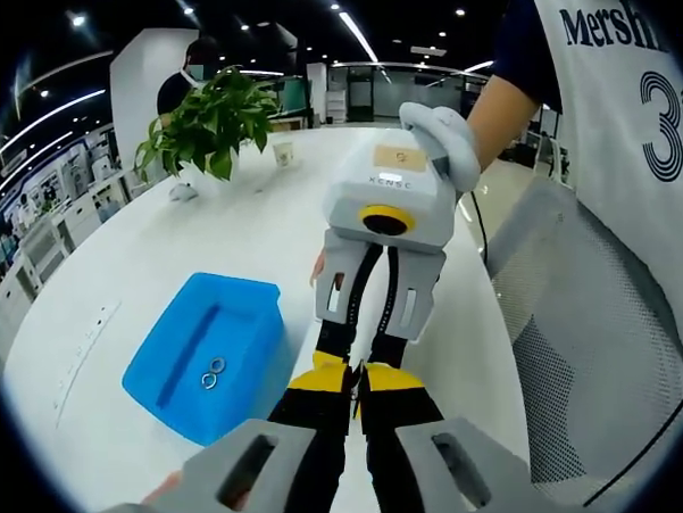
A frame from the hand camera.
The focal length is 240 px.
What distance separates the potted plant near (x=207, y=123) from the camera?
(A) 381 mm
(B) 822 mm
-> A
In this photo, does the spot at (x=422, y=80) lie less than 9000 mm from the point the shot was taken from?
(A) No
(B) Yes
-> B
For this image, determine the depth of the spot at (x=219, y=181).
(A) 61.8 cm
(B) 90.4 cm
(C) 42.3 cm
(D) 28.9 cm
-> A
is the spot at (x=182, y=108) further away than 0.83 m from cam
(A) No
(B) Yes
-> A
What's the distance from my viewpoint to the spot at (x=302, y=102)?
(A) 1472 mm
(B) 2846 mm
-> A
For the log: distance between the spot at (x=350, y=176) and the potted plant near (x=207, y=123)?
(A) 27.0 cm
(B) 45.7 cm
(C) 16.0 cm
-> B
